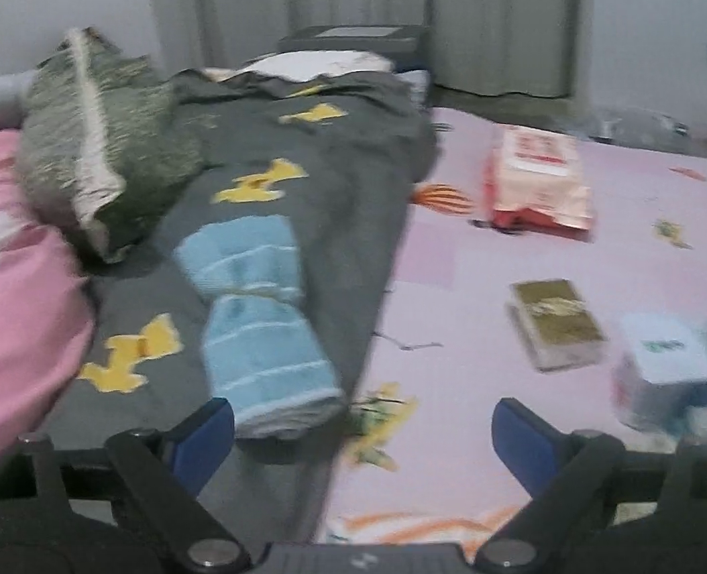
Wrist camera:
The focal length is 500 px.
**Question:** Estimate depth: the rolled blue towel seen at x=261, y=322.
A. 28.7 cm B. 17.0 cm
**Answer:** A.

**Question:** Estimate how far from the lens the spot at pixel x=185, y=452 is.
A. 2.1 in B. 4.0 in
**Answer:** B.

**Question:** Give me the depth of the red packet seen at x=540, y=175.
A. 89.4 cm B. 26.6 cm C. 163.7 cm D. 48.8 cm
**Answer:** D.

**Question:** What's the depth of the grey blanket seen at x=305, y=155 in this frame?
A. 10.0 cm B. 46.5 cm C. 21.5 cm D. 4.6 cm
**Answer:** B.

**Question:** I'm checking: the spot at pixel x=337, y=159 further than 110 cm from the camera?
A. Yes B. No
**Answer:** B.

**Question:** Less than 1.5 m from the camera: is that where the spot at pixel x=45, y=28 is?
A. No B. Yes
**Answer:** A.

